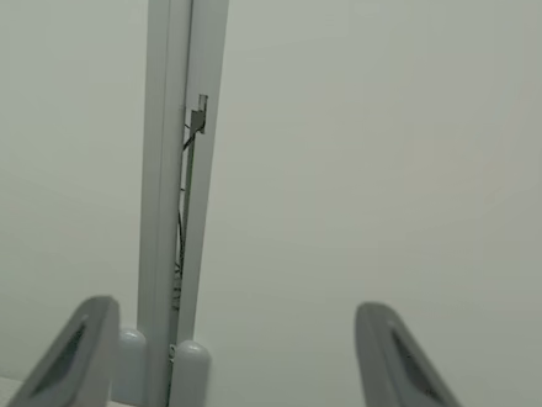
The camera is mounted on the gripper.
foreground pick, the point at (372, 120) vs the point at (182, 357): the point at (372, 120)
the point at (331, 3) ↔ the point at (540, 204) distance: 0.241 m
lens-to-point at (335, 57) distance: 0.512 m
